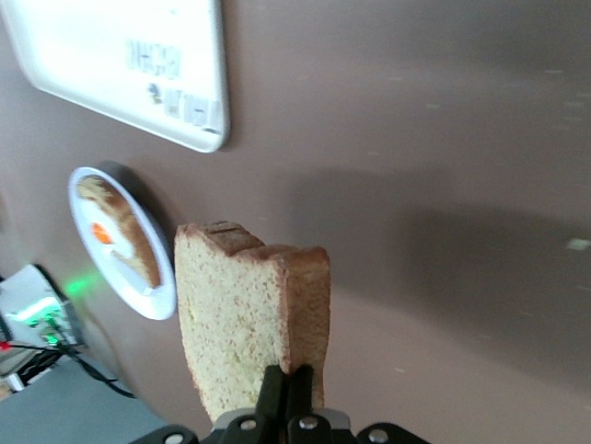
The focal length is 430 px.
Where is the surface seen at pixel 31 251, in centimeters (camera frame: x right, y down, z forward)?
(-62.0, 7.0, 101.9)

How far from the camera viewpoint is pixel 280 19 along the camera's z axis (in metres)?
0.294

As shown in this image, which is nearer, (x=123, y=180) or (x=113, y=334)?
(x=123, y=180)

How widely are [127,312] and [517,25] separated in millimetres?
736

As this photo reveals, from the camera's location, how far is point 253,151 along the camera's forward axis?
14.47 inches

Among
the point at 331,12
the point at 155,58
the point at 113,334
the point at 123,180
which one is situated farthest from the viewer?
the point at 113,334

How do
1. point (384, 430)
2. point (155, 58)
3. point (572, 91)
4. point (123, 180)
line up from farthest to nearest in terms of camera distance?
1. point (123, 180)
2. point (155, 58)
3. point (572, 91)
4. point (384, 430)

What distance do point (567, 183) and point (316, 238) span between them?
0.637 feet

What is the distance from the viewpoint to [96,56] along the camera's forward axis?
18.19 inches

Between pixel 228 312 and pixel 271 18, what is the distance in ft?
0.708

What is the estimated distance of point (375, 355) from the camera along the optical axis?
373 mm

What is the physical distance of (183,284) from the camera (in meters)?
0.223

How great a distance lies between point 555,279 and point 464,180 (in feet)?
0.259

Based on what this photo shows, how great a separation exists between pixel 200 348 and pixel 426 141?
178mm

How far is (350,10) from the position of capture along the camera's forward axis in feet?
0.847

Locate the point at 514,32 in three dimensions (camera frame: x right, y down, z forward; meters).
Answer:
(0.109, -0.094, 0.206)

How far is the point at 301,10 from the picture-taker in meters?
0.280

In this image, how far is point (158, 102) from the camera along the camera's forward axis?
423mm

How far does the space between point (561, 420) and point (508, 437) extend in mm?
51

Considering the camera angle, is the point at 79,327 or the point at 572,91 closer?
the point at 572,91

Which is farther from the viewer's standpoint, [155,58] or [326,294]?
[155,58]

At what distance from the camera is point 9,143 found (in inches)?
30.30

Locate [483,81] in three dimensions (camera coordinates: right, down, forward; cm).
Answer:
(10.1, -7.6, 22.4)
